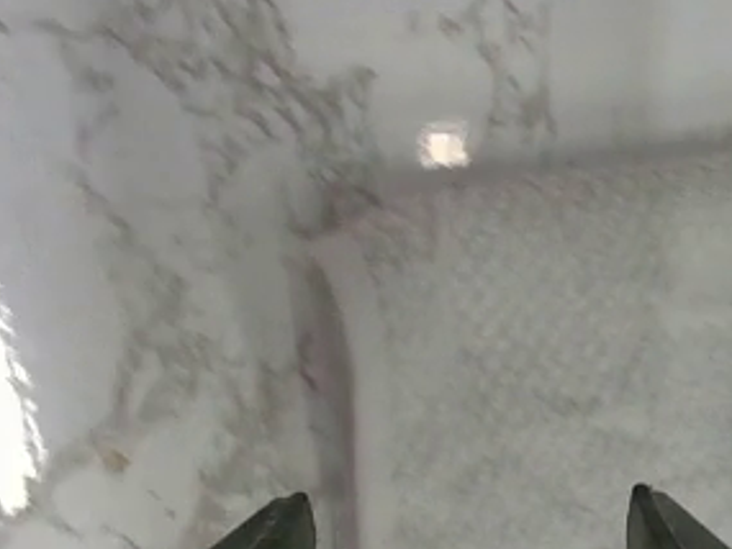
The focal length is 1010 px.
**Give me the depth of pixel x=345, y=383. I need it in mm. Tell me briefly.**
Along the camera's viewing axis, pixel x=345, y=383 is 207 millimetres out.

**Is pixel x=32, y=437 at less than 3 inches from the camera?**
No.

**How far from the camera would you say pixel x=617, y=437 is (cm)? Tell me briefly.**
Seen from the camera, pixel x=617, y=437 lies at a depth of 22.4 centimetres.

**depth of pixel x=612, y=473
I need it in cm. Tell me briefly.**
From the lens, pixel x=612, y=473 is about 22.6 centimetres away.

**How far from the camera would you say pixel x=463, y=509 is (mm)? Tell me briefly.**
Pixel x=463, y=509 is at a depth of 220 millimetres.

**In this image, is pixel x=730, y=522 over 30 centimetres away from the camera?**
No.

